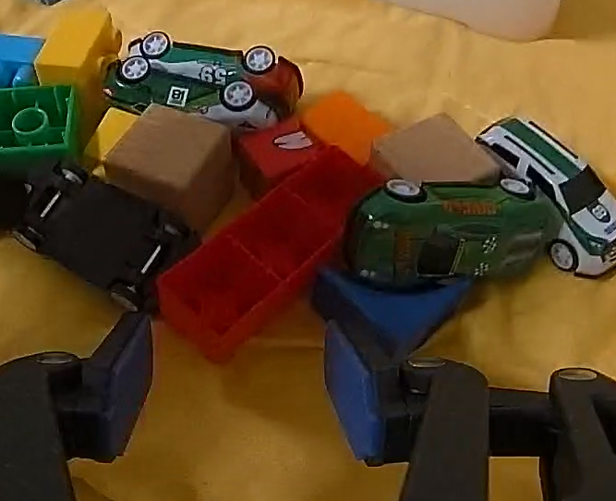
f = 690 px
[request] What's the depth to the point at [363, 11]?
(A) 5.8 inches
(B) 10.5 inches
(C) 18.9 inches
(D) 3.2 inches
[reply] (B)
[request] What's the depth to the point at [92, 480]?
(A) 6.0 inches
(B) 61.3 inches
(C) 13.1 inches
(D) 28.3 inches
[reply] (A)
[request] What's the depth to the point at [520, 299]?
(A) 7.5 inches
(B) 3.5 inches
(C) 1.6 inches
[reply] (A)
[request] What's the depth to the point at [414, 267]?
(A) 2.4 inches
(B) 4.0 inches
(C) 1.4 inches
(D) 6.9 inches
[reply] (D)
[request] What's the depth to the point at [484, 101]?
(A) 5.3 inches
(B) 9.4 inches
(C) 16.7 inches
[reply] (B)
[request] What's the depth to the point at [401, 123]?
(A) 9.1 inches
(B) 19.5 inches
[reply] (A)
